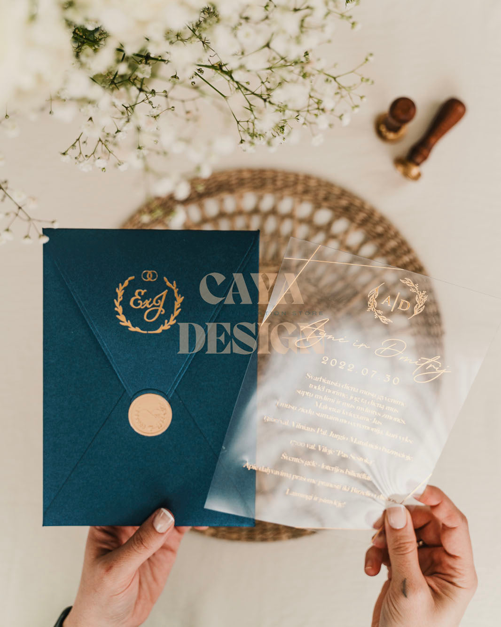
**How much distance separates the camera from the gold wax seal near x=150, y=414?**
Approx. 0.410 meters.

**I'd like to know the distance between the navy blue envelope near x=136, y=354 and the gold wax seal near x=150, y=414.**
Approx. 0.044 meters.

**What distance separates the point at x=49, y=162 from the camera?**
Approx. 0.477 meters.

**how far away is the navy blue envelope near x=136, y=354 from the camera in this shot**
Approx. 0.407 meters.

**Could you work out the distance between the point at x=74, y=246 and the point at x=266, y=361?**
Approx. 0.162 meters.

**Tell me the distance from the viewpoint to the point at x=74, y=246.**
Approx. 0.406 meters.

